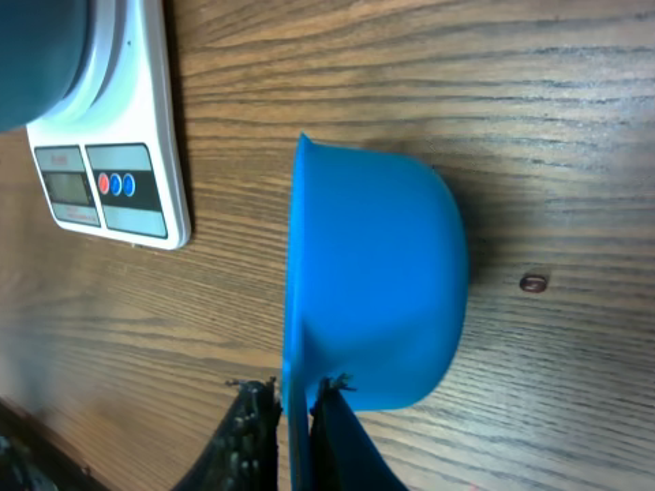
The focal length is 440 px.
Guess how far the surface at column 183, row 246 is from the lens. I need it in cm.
approximately 26 cm
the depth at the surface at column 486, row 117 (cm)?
approximately 15 cm
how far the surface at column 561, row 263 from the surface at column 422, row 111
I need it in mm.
approximately 72 mm
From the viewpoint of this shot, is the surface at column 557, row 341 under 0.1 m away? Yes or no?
no
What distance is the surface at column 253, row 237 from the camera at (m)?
approximately 0.23 m
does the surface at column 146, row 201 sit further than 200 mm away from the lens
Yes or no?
yes
